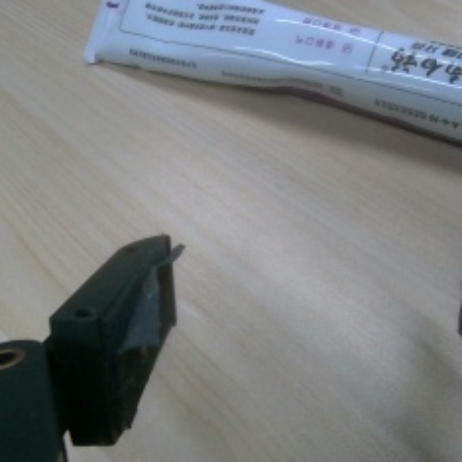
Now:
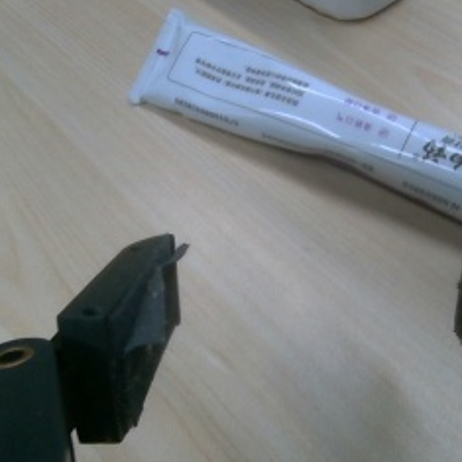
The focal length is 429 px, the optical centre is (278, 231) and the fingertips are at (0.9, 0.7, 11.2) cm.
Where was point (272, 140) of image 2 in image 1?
[233, 78]
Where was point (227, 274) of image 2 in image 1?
[197, 220]
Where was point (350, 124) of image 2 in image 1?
[311, 45]
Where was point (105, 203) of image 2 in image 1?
[67, 166]
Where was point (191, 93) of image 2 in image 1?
[145, 41]
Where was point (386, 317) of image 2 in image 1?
[370, 246]
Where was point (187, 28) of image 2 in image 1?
out of view
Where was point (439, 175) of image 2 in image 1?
[412, 86]
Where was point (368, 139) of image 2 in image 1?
[331, 58]
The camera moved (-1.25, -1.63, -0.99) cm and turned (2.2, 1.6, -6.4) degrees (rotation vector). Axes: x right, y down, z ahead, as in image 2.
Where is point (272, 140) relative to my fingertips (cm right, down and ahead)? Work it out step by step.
Match in image 1: (233, 78)
Lens distortion: small
Corrected for the turn = (233, 78) rotated by (-2.2, -1.6, 6.4) degrees = (238, 91)
Shift in y = 91 - 140 = -49 px
Pixels from centre = 91 - 231 = -140 px
Depth = (focal length * move down - pixels from centre * move ahead) / shift = (429 * (-1.63) - (-140) * (-0.99)) / (-49) = (-699.27 - 138.6) / (-49) = -837.87 / (-49) = 17.1 cm
Right of the camera = (x - centre x) * depth / focal length = (272 - 278) * 17.1 / 429 = -0.2 cm
Down from the camera = (y - centre y) * depth / focal length = (140 - 231) * 17.1 / 429 = -3.6 cm
Offset = (right, down, depth) - fingertips = (-0.2, -3.6, 17.1) - (0.9, 0.7, 11.2) = (-1.1, -4.3, 5.9) cm
Between the fingers? no
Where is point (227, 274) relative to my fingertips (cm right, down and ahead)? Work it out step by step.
Match in image 1: (197, 220)
Lens distortion: small
Corrected for the turn = (197, 220) rotated by (-2.2, -1.6, 6.4) degrees = (185, 227)
Shift in y = 227 - 274 = -47 px
Pixels from centre = 227 - 231 = -4 px
Depth = (focal length * move down - pixels from centre * move ahead) / shift = (429 * (-1.63) - (-4) * (-0.99)) / (-47) = (-699.27 - 3.96) / (-47) = -703.23 / (-47) = 15.0 cm
Right of the camera = (x - centre x) * depth / focal length = (227 - 278) * 15.0 / 429 = -1.8 cm
Down from the camera = (y - centre y) * depth / focal length = (274 - 231) * 15.0 / 429 = 1.5 cm
Offset = (right, down, depth) - fingertips = (-1.8, 1.5, 15.0) - (0.9, 0.7, 11.2) = (-2.7, 0.8, 3.8) cm
Between the fingers? no
